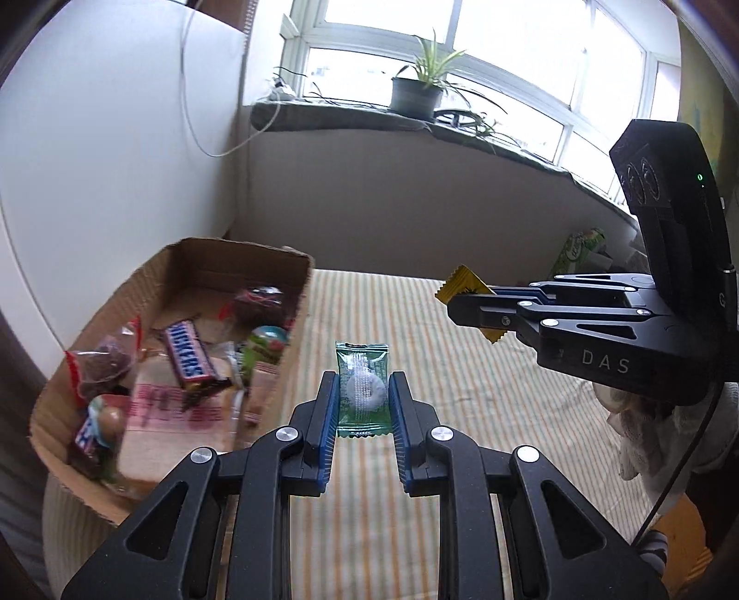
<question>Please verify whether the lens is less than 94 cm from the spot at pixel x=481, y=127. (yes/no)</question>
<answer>yes</answer>
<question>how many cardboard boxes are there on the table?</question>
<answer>just one</answer>
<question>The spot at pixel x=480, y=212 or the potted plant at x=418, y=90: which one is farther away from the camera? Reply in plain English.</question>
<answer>The spot at pixel x=480, y=212 is the more distant one.</answer>
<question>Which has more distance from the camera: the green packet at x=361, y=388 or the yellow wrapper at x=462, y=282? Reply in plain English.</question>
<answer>The more distant is the yellow wrapper.</answer>
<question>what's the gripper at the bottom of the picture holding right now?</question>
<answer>it's holding a small green see-through packet with something pale and round inside.</answer>
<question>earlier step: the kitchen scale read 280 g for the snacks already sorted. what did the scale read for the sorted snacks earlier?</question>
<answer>it read 280 g.</answer>
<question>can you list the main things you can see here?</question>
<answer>there's an open cardboard box of wrapped snacks, a striped tablecloth, two black grippers, a green packet, a yellow wrapper, and a potted plant by the window.</answer>
